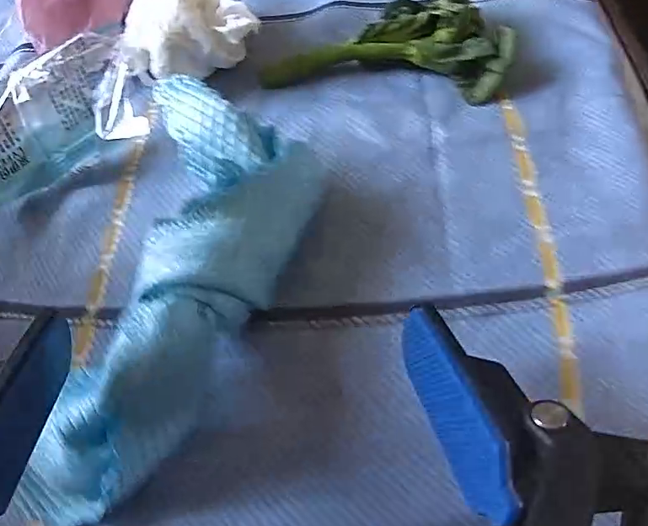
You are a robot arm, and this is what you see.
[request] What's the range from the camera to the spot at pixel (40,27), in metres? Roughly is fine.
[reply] It's 0.22 m away.
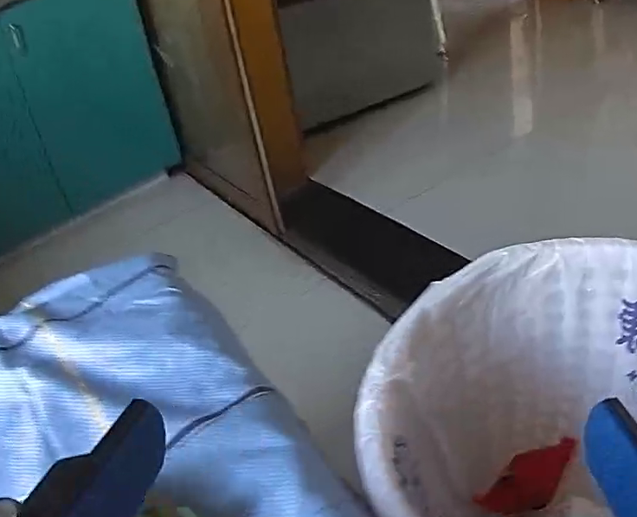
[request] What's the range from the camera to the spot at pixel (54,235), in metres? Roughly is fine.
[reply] It's 1.61 m away.
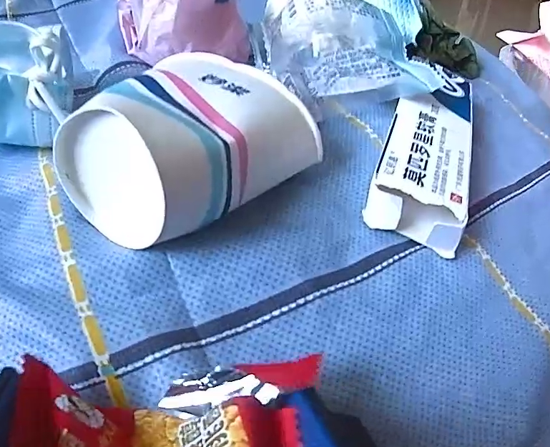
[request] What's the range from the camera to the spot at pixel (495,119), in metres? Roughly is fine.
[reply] It's 0.27 m away.
